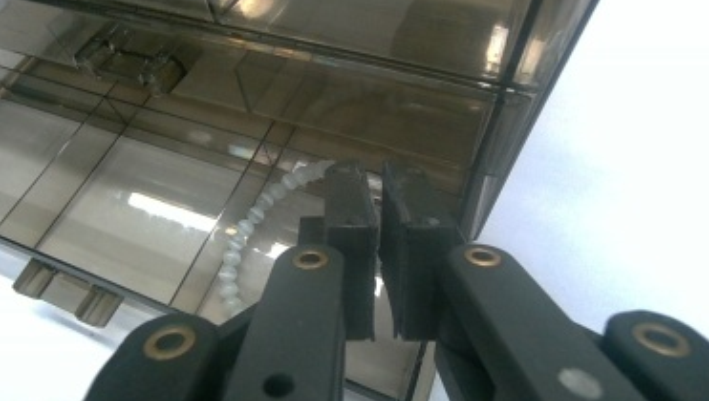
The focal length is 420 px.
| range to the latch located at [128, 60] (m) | 0.123 |
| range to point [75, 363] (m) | 0.131 |
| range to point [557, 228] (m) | 0.153 |
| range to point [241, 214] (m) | 0.157 |
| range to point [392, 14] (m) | 0.087 |
